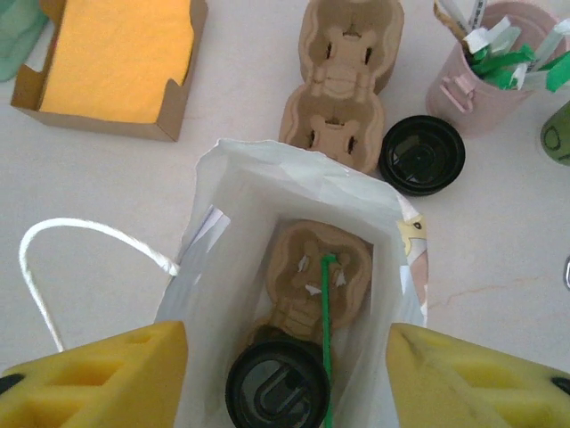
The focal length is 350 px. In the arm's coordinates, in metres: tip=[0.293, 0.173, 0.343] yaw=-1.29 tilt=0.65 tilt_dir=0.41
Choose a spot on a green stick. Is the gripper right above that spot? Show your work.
Green stick: pixel (327, 330)
Where the gripper would land: (312, 291)
Offset right in the picture: about 0.016 m
Offset up in the picture: about -0.040 m
Picture right, in the arm's axes = (cos(yaw), sin(yaw)) = (cos(-1.29), sin(-1.29)) = (0.277, -0.961)
Picture up, in the arm's axes = (-sin(yaw), cos(yaw)) = (0.961, 0.277)
Move = offset right * picture right + offset up * picture up = 0.016 * (0.277, -0.961) + (-0.040) * (0.961, 0.277) = (-0.034, -0.026) m
Goal = tip + move = (0.293, 0.173) + (-0.034, -0.026) = (0.259, 0.147) m
Length of the move = sqrt((-0.034)^2 + (-0.026)^2) = 0.043 m
Lined up (within 0.02 m)? 0.043 >= 0.02, so no
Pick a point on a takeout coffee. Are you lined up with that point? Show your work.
Takeout coffee: pixel (278, 385)
Where the gripper would land: (312, 291)
Offset right in the picture: about -0.026 m
Offset up in the picture: about -0.073 m
Picture right, in the arm's axes = (cos(yaw), sin(yaw)) = (cos(-1.29), sin(-1.29)) = (0.277, -0.961)
Picture up, in the arm's axes = (-sin(yaw), cos(yaw)) = (0.961, 0.277)
Move = offset right * picture right + offset up * picture up = -0.026 * (0.277, -0.961) + (-0.073) * (0.961, 0.277) = (-0.077, 0.005) m
Goal = tip + move = (0.293, 0.173) + (-0.077, 0.005) = (0.216, 0.178) m
Length of the move = sqrt((-0.077)^2 + 0.005^2) = 0.077 m
Lined up (within 0.02 m)? 0.077 >= 0.02, so no
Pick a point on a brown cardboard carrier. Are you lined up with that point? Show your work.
Brown cardboard carrier: pixel (315, 267)
Where the gripper would land: (312, 291)
Offset right in the picture: about 0.004 m
Offset up in the picture: about 0.027 m
Picture right, in the arm's axes = (cos(yaw), sin(yaw)) = (cos(-1.29), sin(-1.29)) = (0.277, -0.961)
Picture up, in the arm's axes = (-sin(yaw), cos(yaw)) = (0.961, 0.277)
Move = offset right * picture right + offset up * picture up = 0.004 * (0.277, -0.961) + 0.027 * (0.961, 0.277) = (0.027, 0.004) m
Goal = tip + move = (0.293, 0.173) + (0.027, 0.004) = (0.320, 0.177) m
Length of the move = sqrt(0.027^2 + 0.004^2) = 0.027 m
Lined up (within 0.02 m)? 0.027 >= 0.02, so no
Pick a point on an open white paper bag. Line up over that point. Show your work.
Open white paper bag: pixel (214, 267)
Where the gripper would land: (312, 291)
Offset right in the picture: about -0.063 m
Offset up in the picture: about 0.022 m
Picture right, in the arm's axes = (cos(yaw), sin(yaw)) = (cos(-1.29), sin(-1.29)) = (0.277, -0.961)
Picture up, in the arm's axes = (-sin(yaw), cos(yaw)) = (0.961, 0.277)
Move = offset right * picture right + offset up * picture up = -0.063 * (0.277, -0.961) + 0.022 * (0.961, 0.277) = (0.004, 0.067) m
Goal = tip + move = (0.293, 0.173) + (0.004, 0.067) = (0.297, 0.240) m
Length of the move = sqrt(0.004^2 + 0.067^2) = 0.067 m
Already lined up (within 0.02 m)? 0.067 >= 0.02, so no
